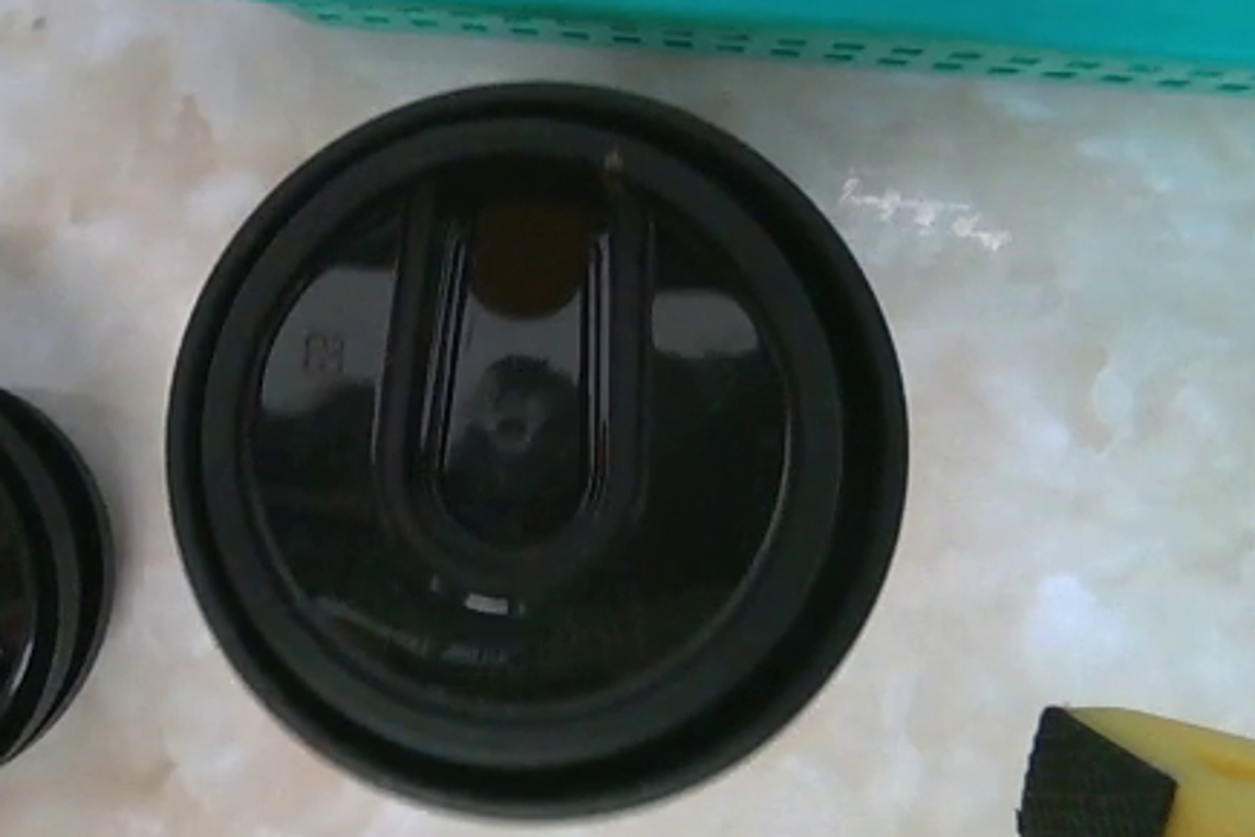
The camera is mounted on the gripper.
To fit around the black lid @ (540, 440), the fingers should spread 8.7 centimetres.
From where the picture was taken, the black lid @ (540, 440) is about 12.4 centimetres away.
